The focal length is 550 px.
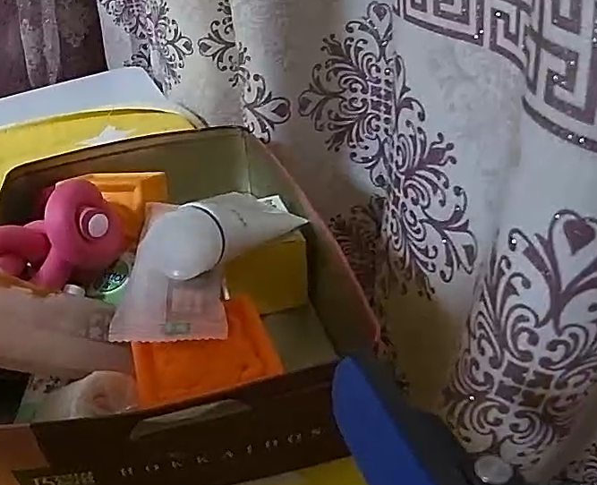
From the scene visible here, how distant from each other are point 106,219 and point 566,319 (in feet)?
0.691

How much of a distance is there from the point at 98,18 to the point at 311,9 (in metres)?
0.649

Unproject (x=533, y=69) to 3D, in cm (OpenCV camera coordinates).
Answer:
(7.4, -4.9, 15.1)

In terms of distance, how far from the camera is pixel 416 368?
1.045 feet

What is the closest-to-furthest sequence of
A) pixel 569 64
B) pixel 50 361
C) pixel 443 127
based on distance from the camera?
pixel 569 64 < pixel 50 361 < pixel 443 127

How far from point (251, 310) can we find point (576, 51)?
154 mm

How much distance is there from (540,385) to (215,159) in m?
0.280

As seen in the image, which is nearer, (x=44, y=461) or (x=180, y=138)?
(x=44, y=461)

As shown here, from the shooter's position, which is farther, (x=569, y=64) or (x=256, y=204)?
(x=256, y=204)

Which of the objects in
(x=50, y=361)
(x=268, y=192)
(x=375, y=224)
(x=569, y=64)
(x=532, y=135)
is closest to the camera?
(x=569, y=64)

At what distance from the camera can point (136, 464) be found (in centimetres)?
18.7

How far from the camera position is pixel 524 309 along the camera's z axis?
0.181 metres

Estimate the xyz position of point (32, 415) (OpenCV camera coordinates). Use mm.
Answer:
(-114, 80, 217)

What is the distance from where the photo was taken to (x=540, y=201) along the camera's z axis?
16.3cm

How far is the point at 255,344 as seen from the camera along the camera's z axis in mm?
207

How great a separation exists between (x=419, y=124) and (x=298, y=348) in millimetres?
126

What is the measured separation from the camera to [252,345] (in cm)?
20.8

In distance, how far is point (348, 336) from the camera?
24.8 cm

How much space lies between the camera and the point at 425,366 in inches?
12.18

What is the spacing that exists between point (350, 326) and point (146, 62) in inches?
28.95

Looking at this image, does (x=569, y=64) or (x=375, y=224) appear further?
(x=375, y=224)

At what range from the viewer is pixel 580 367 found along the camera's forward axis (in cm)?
17.2

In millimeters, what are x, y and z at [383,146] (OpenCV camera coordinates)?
(69, -73, 426)
